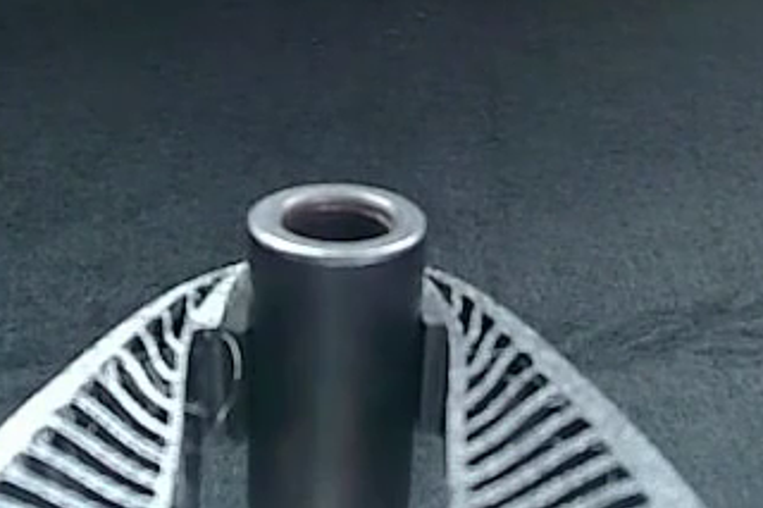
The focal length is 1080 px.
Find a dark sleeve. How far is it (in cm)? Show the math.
Position in the image: (335, 394)
Endpoints: (243, 361), (424, 370)
Span in pixels = √((424 - 243)² + (370 - 361)²) = 181 px
Physical span ≈ 2.1 cm
Depth = focal length · physical span / span in pixels = 1080 · 2.1 / 181 = 12.5 cm
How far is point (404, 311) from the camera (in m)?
0.121
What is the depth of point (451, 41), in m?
0.351
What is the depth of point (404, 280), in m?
0.119
